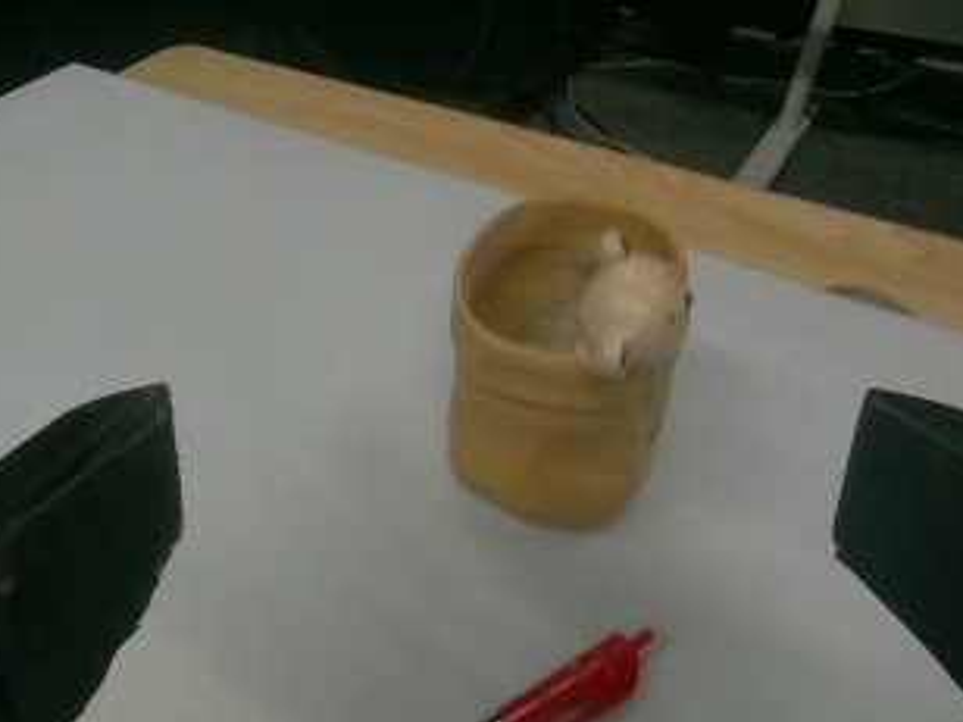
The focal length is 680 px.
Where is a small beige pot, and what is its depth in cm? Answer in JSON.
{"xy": [551, 426], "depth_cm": 19.6}
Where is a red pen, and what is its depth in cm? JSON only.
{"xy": [586, 689], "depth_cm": 19.0}
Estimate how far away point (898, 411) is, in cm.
7.8
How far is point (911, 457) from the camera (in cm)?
7.5
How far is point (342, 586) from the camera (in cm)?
22.3
